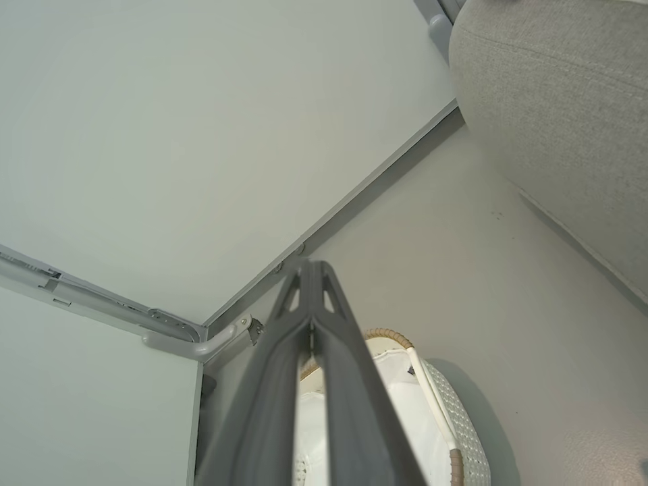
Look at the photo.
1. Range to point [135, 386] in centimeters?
72.0
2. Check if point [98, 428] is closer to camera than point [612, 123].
no
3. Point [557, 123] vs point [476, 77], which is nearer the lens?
point [557, 123]
